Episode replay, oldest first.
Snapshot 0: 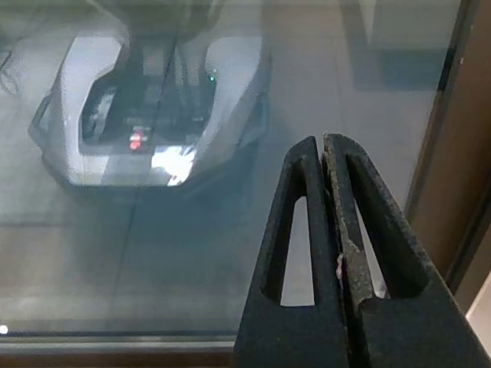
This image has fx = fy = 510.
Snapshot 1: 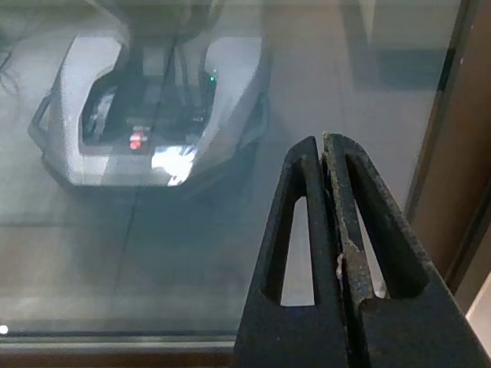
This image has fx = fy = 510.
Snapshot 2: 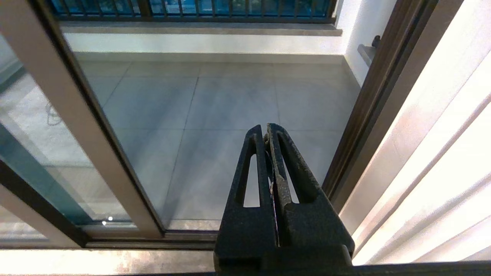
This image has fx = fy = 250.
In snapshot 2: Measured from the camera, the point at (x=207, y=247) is 106.9 cm away.
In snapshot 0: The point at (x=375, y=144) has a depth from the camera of 72.6 cm.
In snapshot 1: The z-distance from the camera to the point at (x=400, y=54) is 61.4 cm.
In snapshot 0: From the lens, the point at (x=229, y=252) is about 94.6 cm away.
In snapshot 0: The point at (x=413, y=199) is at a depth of 77.9 cm.
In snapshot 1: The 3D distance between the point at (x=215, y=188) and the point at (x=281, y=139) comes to 15.0 cm.
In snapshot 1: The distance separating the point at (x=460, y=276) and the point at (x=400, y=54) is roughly 38.2 cm.
